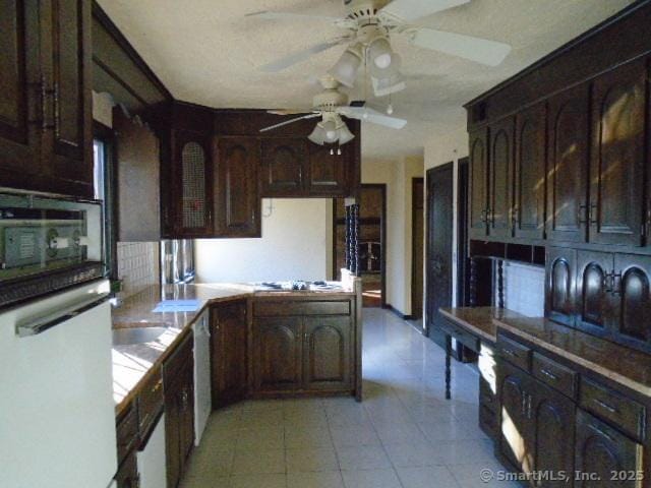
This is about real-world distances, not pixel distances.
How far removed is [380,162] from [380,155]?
0.73 metres

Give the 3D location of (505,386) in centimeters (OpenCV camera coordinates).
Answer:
(101, 81, 264)

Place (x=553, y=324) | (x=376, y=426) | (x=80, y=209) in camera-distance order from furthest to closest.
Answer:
(x=376, y=426) → (x=553, y=324) → (x=80, y=209)

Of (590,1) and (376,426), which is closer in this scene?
(590,1)

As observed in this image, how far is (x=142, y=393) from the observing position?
1.81m

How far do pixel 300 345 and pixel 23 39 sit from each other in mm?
3104

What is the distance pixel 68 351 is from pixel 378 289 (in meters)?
8.53

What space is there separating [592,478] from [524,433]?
1.77ft

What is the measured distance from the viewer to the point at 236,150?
394 cm

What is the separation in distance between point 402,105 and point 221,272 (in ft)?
10.6

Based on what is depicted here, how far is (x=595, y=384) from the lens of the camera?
1.89 m

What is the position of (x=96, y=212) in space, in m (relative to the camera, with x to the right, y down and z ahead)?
(-0.59, -0.08, 1.20)

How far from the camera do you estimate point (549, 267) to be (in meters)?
2.76

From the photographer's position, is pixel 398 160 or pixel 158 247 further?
pixel 398 160

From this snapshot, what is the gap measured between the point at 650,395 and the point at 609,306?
2.40 feet

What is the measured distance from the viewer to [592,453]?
1902 mm

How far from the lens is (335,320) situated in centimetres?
381

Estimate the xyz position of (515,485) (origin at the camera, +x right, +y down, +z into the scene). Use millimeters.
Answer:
(1054, 1342, 2605)

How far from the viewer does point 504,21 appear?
7.25 feet

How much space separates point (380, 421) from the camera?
3441mm

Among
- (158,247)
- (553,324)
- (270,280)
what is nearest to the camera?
(553,324)

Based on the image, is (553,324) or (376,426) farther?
(376,426)

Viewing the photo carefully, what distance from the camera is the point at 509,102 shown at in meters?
3.18
